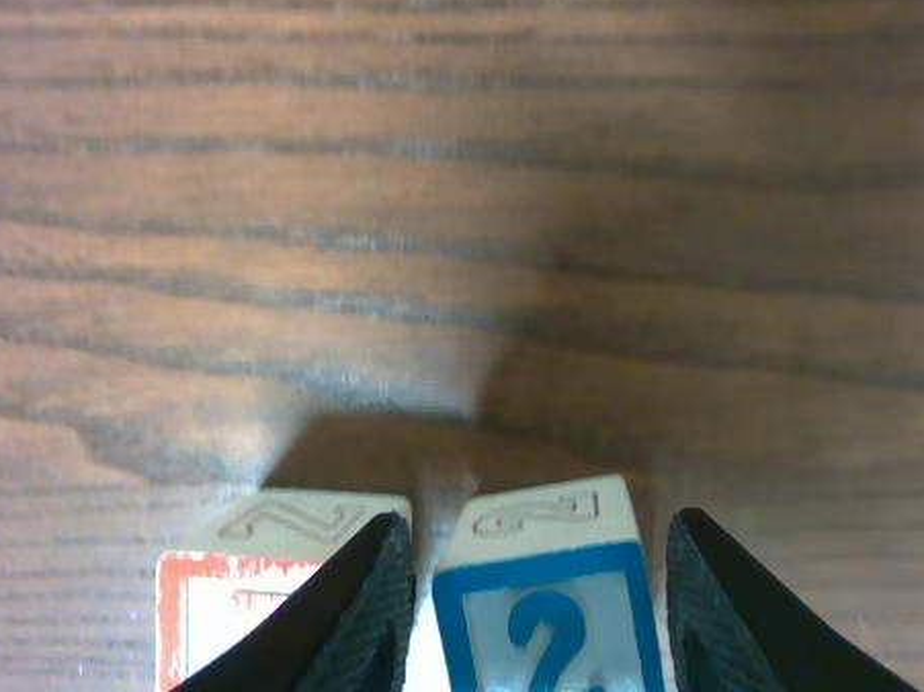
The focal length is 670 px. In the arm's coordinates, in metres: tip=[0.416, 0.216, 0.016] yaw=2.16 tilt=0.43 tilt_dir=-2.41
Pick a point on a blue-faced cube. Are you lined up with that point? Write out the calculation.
Blue-faced cube: pixel (539, 586)
Spot straight below the gripper: (529, 564)
Offset right in the image: about 0.002 m
Offset up in the image: about 0.000 m
Image right, in the arm's axes = (cos(yaw), sin(yaw)) = (cos(2.16), sin(2.16)) = (-0.556, 0.831)
Image up, in the arm's axes = (-sin(yaw), cos(yaw)) = (-0.831, -0.556)
Move = offset right * image right + offset up * image up = 0.002 * (-0.556, 0.831) + 0.000 * (-0.831, -0.556) = (-0.001, 0.002) m
Target = tip + move = (0.416, 0.216) + (-0.001, 0.002) = (0.415, 0.218) m
Length of the move = sqrt((-0.001)^2 + 0.002^2) = 0.002 m
Lined up (within 0.02 m)? 0.002 < 0.02, so yes
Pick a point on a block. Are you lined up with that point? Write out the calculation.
Block: pixel (230, 576)
Spot straight below the gripper: (529, 564)
Offset right in the image: about -0.041 m
Offset up in the image: about -0.002 m
Image right, in the arm's axes = (cos(yaw), sin(yaw)) = (cos(2.16), sin(2.16)) = (-0.556, 0.831)
Image up, in the arm's axes = (-sin(yaw), cos(yaw)) = (-0.831, -0.556)
Move = offset right * image right + offset up * image up = -0.041 * (-0.556, 0.831) + (-0.002) * (-0.831, -0.556) = (0.024, -0.033) m
Target = tip + move = (0.416, 0.216) + (0.024, -0.033) = (0.440, 0.183) m
Length of the move = sqrt(0.024^2 + (-0.033)^2) = 0.041 m
Lined up (within 0.02 m)? 0.041 >= 0.02, so no
